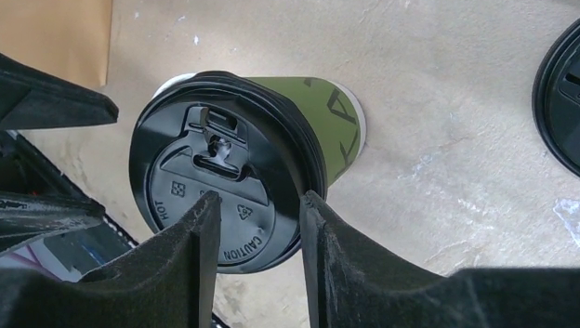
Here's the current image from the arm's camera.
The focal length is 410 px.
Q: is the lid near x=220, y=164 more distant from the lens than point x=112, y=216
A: Nope.
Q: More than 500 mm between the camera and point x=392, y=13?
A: Nope.
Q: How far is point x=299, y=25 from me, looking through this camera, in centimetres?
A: Close to 26 cm.
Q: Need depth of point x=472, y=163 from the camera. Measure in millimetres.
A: About 224 mm.
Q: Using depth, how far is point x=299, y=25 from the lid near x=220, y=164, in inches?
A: That's roughly 5 in.
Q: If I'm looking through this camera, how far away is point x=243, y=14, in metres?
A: About 0.28 m.
